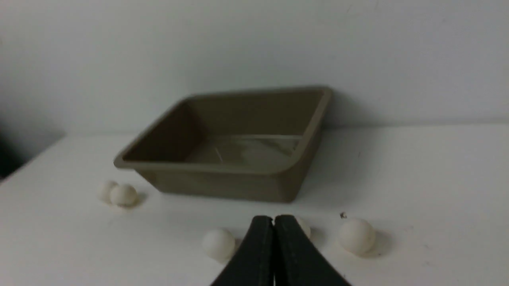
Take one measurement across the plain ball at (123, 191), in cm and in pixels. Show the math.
Actual size ≈ 3.5 cm
Edge pixels: (123, 184), (123, 205)
Size in the image = 205 - 184 = 21 px
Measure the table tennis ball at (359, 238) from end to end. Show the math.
Actual size ≈ 3.7 cm
Edge pixels: (344, 223), (369, 248)
Size in the image = sqrt((369 - 344)^2 + (248 - 223)^2) = 35 px
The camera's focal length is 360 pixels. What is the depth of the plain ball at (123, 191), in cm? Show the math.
Depth = focal length * actual size / size in the image = 360 * 3.5 / 21 = 60.0 cm
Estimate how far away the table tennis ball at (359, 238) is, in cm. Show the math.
Depth = focal length * actual size / size in the image = 360 * 3.7 / 35 = 38.1 cm
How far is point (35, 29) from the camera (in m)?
0.72
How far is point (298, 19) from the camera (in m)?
0.53
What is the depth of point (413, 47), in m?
0.50
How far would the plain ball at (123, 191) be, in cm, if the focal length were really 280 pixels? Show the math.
Depth = focal length * actual size / size in the image = 280 * 3.5 / 21 = 46.7 cm
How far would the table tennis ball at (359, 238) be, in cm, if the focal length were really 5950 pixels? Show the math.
Depth = focal length * actual size / size in the image = 5950 * 3.7 / 35 = 629.0 cm
